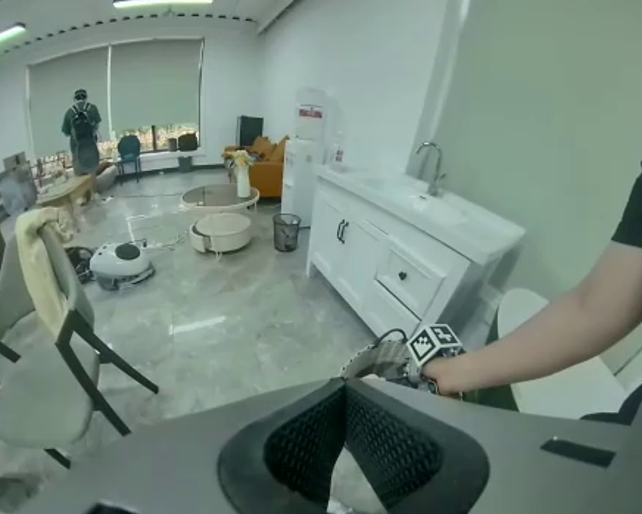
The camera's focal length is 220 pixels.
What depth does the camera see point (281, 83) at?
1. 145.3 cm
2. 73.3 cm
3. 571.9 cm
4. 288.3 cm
4. 288.3 cm
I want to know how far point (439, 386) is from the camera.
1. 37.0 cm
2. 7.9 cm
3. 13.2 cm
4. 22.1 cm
1. 37.0 cm
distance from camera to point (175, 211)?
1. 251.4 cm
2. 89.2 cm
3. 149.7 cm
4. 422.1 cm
1. 251.4 cm
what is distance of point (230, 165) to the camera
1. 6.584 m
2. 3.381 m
2. 3.381 m
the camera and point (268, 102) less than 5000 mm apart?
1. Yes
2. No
1. Yes
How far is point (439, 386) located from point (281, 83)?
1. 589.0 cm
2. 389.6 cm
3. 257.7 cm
2. 389.6 cm
